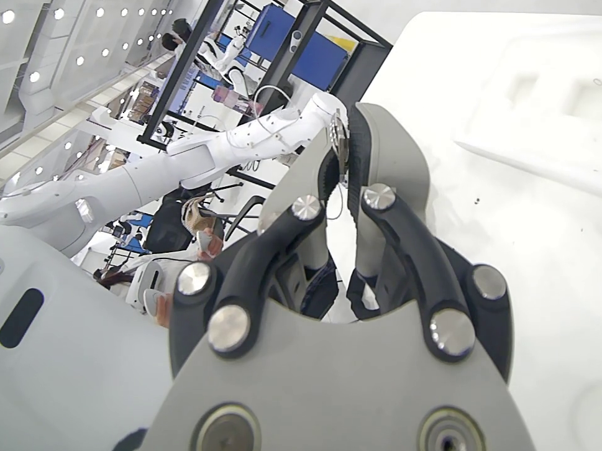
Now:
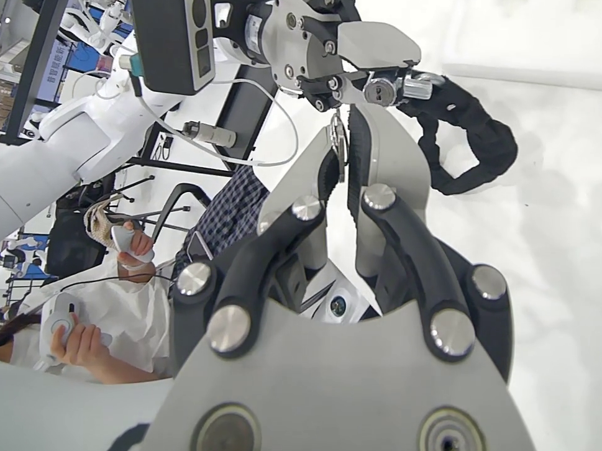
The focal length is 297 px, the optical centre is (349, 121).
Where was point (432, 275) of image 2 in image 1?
on the gripper
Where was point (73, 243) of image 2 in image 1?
[169, 227]
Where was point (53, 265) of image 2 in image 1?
[150, 242]
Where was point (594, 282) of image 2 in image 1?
[536, 362]
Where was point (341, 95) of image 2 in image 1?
hidden
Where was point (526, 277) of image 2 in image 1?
hidden
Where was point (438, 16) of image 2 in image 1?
[465, 95]
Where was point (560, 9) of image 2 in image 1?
[553, 110]
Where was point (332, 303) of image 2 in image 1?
hidden
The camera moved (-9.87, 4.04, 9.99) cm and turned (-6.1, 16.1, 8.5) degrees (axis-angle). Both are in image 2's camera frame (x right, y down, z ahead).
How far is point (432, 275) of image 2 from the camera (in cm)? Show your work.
In image 1: it moves with the camera, so can't triangulate
Depth by eye ≈ 6.6 cm
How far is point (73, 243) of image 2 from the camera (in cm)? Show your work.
In image 1: (169, 227)
Lens distortion: too large to triangulate
Depth by eye ≈ 258.0 cm
